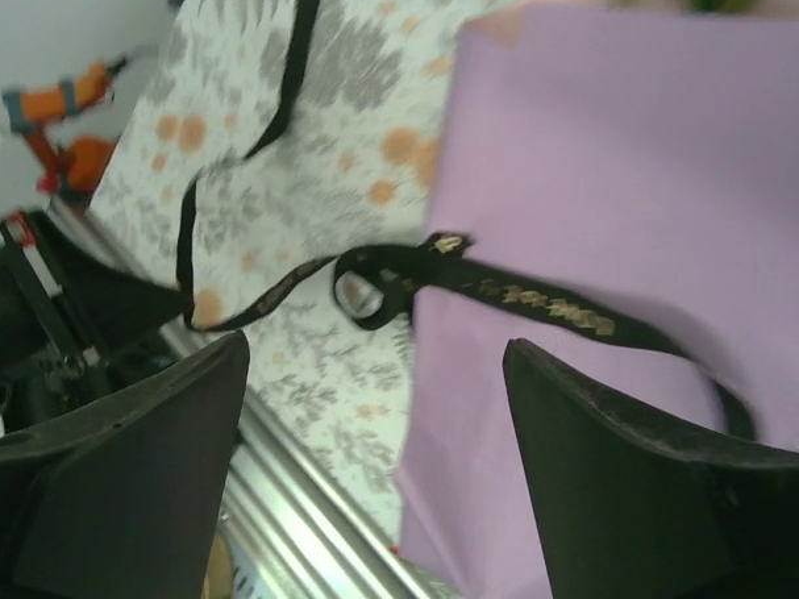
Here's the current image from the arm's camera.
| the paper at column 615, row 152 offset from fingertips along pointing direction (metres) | 0.167 |
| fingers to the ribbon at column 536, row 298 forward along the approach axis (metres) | 0.112 |
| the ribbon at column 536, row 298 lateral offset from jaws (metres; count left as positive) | -0.095 |
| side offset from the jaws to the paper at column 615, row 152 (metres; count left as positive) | -0.136 |
